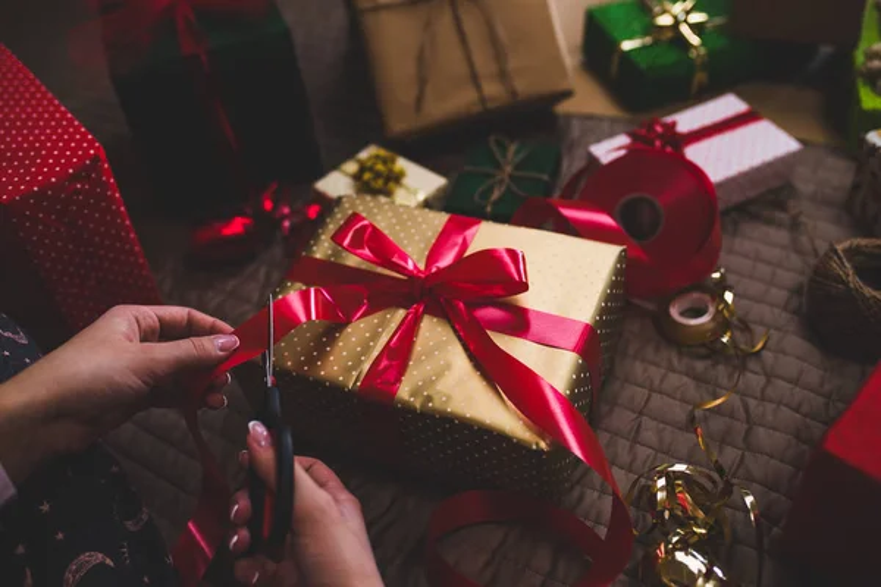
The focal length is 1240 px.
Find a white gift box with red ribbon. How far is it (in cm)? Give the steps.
Pixel: (727, 150)
Opposite edges: (591, 146), (795, 159)
Apparent size = √((795 - 591)² + (159 - 146)²) = 204 px
Actual size ≈ 18.2 cm
Distance = focal length · actual size / apparent size = 1240 · 18.2 / 204 = 110.6 cm
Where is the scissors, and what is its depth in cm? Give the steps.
Pixel: (260, 495)
Opposite edges: (269, 298), (272, 559)
Apparent size = √((272 - 269)² + (559 - 298)²) = 261 px
Actual size ≈ 16.3 cm
Distance = focal length · actual size / apparent size = 1240 · 16.3 / 261 = 77.4 cm
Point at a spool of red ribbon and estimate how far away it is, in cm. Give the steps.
Pixel: (642, 217)
Opposite edges: (527, 200), (721, 239)
Apparent size = √((721 - 527)² + (239 - 200)²) = 198 px
Actual size ≈ 16.7 cm
Distance = focal length · actual size / apparent size = 1240 · 16.7 / 198 = 104.6 cm
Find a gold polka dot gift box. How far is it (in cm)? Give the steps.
Pixel: (444, 352)
Opposite edges: (244, 373), (617, 332)
Apparent size = √((617 - 244)² + (373 - 332)²) = 375 px
Actual size ≈ 27.9 cm
Distance = focal length · actual size / apparent size = 1240 · 27.9 / 375 = 92.3 cm
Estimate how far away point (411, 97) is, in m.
1.185
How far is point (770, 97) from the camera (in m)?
1.239
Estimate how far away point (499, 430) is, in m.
0.876
